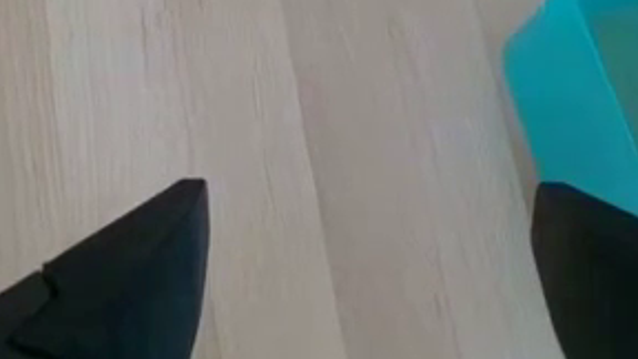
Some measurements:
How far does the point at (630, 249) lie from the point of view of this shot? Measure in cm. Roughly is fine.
8
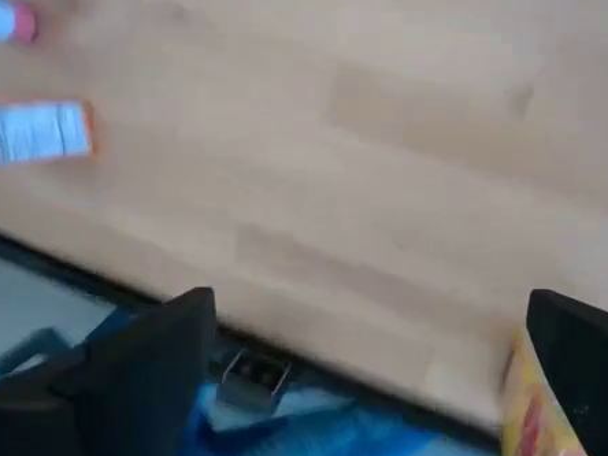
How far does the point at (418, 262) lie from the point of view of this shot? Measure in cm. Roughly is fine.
33
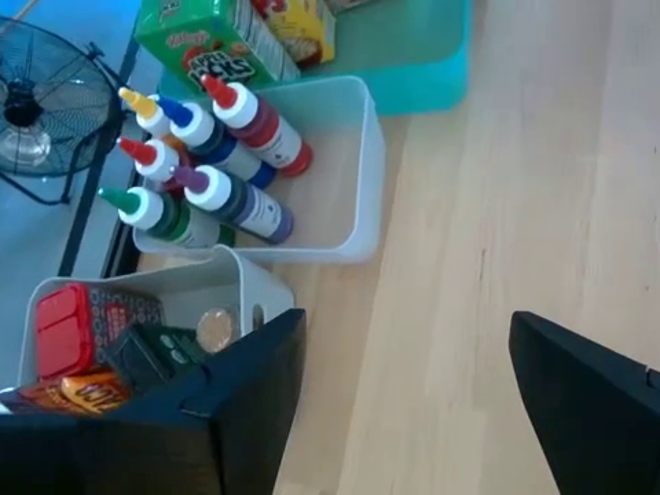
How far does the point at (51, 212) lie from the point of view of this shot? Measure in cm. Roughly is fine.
182
